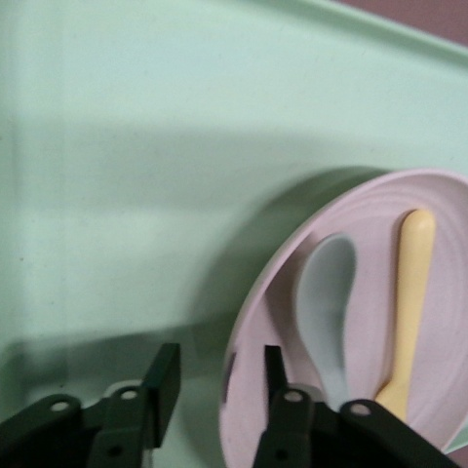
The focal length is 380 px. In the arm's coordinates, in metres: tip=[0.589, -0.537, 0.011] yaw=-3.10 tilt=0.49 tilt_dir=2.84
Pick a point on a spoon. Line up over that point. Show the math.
Spoon: pixel (325, 302)
Going straight down, the gripper lands at: (211, 368)
Offset right in the image ~ 0.054 m
Offset up in the image ~ 0.026 m
Image right, in the arm's axes = (cos(yaw), sin(yaw)) = (cos(-3.10), sin(-3.10)) = (-0.999, -0.042)
Image up, in the arm's axes = (-sin(yaw), cos(yaw)) = (0.042, -0.999)
Move = offset right * image right + offset up * image up = 0.054 * (-0.999, -0.042) + 0.026 * (0.042, -0.999) = (-0.053, -0.028) m
New position = tip + move = (0.589, -0.537) + (-0.053, -0.028) = (0.536, -0.565) m
Length of the move = sqrt((-0.053)**2 + (-0.028)**2) = 0.060 m
Lined up before the move (within 0.02 m)? 0.060 >= 0.02, so no
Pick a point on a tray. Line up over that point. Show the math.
Tray: pixel (126, 196)
Going straight down, the gripper lands at: (211, 368)
Offset right in the image ~ -0.031 m
Offset up in the image ~ 0.082 m
Image right, in the arm's axes = (cos(yaw), sin(yaw)) = (cos(-3.10), sin(-3.10)) = (-0.999, -0.042)
Image up, in the arm's axes = (-sin(yaw), cos(yaw)) = (0.042, -0.999)
Move = offset right * image right + offset up * image up = -0.031 * (-0.999, -0.042) + 0.082 * (0.042, -0.999) = (0.034, -0.081) m
New position = tip + move = (0.589, -0.537) + (0.034, -0.081) = (0.623, -0.618) m
Length of the move = sqrt(0.034**2 + (-0.081)**2) = 0.088 m
Lined up before the move (within 0.02 m)? 0.088 >= 0.02, so no
